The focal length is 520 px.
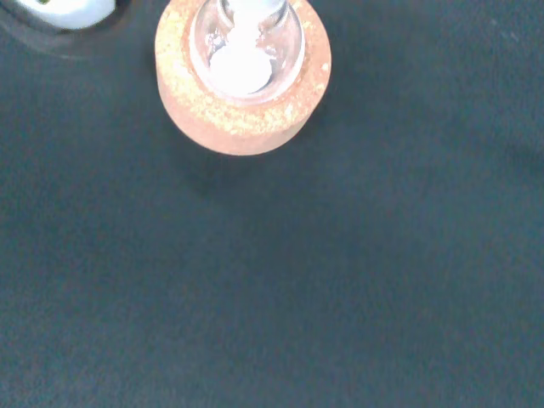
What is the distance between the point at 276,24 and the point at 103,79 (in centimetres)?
9.0

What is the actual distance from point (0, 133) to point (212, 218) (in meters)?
0.100

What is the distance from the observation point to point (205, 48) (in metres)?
0.220

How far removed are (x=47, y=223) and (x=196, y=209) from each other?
6.4cm

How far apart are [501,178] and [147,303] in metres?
0.188

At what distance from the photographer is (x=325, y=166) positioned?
0.256 meters

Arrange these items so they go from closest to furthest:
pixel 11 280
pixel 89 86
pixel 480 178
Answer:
pixel 11 280 → pixel 89 86 → pixel 480 178

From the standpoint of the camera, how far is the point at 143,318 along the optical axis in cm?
22.5

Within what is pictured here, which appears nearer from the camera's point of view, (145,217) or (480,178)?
(145,217)

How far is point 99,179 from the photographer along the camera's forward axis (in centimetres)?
23.4

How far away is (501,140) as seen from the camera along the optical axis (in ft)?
0.908

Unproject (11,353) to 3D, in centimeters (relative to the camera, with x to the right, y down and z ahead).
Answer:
(-10.7, 6.0, 21.2)

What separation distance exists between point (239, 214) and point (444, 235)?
0.103m

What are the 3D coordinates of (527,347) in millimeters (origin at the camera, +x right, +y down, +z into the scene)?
(123, 69, 255)

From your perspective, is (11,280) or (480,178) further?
(480,178)

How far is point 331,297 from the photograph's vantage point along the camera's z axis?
242 millimetres

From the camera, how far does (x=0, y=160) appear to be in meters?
0.228

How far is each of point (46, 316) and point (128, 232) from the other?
0.048 meters

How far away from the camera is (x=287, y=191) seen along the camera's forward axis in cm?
24.9

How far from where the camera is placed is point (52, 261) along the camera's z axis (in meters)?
0.223

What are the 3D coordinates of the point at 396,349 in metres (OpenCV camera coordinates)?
(0.057, 0.067, 0.242)

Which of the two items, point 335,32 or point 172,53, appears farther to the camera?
point 335,32

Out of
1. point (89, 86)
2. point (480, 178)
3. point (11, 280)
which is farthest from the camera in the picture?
point (480, 178)
